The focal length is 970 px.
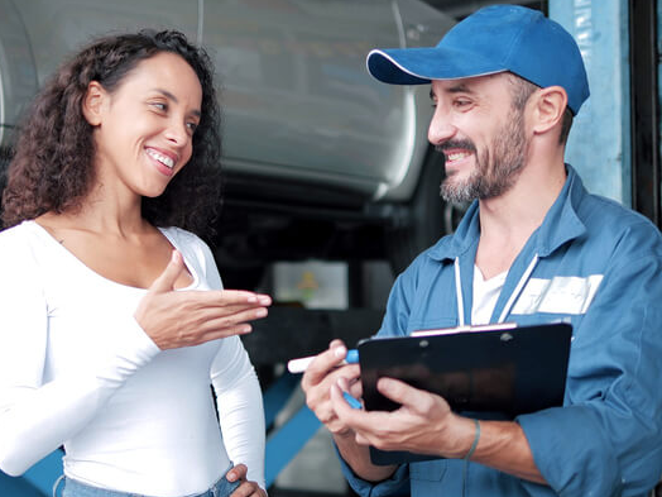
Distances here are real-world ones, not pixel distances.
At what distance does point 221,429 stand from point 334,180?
2.26 m

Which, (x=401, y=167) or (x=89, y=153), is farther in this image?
(x=401, y=167)

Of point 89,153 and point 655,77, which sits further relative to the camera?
point 655,77

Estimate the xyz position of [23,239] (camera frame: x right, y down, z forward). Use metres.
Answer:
(-0.50, -0.01, 1.57)

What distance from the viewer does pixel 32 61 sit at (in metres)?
2.89

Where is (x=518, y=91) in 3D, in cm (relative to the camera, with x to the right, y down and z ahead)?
(31, -26, 161)

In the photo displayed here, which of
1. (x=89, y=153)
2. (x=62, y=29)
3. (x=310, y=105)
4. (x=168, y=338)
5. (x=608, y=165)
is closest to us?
(x=168, y=338)

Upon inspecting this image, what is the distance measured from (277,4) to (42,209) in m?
2.07

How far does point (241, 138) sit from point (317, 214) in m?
0.76

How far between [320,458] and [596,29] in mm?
5603

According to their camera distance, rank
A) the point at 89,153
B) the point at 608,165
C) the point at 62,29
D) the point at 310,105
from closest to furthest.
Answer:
the point at 89,153 < the point at 608,165 < the point at 62,29 < the point at 310,105

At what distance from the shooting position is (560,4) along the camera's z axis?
2480mm

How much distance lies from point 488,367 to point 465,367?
0.03 metres

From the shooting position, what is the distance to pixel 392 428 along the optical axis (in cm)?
123

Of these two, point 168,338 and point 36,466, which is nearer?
point 168,338

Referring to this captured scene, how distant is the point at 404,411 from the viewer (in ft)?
4.04

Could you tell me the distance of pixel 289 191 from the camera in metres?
3.89

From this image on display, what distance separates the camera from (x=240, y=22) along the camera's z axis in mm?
3412

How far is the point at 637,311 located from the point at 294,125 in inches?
97.7

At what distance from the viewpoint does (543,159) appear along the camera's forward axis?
1637 mm

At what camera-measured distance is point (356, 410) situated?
4.09ft

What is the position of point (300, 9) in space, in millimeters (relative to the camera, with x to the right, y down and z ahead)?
(-119, -918, 3739)

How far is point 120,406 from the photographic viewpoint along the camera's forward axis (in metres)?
1.59
